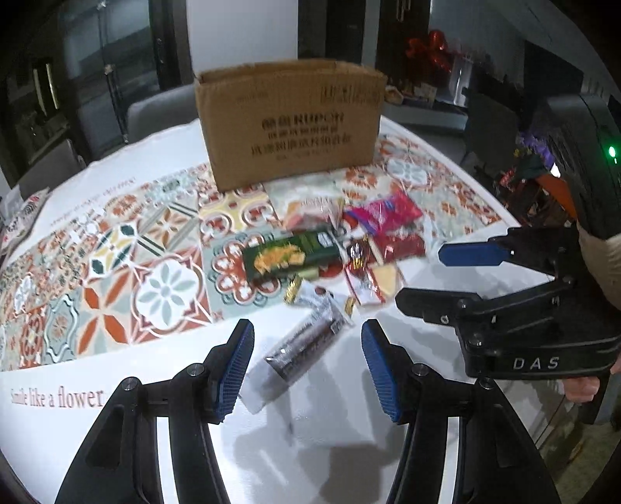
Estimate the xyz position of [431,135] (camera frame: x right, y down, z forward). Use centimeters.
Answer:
(145.6, -151.6, 224.1)

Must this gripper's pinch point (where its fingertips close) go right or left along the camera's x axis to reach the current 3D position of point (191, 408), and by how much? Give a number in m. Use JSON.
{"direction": "left", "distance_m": 0.036}

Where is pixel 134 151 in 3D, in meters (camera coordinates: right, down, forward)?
(-0.433, -0.281, 0.430)

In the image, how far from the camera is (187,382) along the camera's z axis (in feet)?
0.22

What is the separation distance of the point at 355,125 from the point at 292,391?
30.8 cm

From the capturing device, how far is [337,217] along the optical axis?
0.791ft

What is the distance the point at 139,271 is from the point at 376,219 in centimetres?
26.7

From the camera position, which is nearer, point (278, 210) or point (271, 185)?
point (278, 210)

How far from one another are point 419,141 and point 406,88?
7.733 feet

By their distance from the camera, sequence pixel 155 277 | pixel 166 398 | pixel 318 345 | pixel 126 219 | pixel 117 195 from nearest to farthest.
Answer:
pixel 166 398 < pixel 318 345 < pixel 155 277 < pixel 126 219 < pixel 117 195

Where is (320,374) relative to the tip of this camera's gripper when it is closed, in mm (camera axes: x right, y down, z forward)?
(10, 49, 37)

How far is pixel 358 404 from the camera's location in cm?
15.2

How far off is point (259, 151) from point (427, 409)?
0.29 m

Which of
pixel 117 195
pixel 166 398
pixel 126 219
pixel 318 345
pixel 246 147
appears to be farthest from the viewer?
pixel 117 195

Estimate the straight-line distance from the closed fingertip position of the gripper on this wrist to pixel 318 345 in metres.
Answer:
0.05

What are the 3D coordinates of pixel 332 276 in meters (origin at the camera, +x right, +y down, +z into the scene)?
(0.022, 0.012, 0.220)

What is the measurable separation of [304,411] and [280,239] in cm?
15.5

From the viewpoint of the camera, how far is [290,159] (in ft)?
0.94

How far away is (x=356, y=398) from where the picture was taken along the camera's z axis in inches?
6.12

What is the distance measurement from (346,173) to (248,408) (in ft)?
1.02

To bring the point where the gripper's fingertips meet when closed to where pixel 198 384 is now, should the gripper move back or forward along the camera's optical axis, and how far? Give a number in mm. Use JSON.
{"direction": "back", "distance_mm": 61}

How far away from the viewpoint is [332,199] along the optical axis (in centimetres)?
24.6

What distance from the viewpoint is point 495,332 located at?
6.6 cm

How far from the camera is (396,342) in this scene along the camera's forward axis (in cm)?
18.2

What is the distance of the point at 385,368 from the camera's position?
0.08 metres

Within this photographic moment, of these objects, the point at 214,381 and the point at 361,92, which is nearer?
the point at 214,381

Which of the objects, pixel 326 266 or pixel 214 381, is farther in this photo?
pixel 326 266
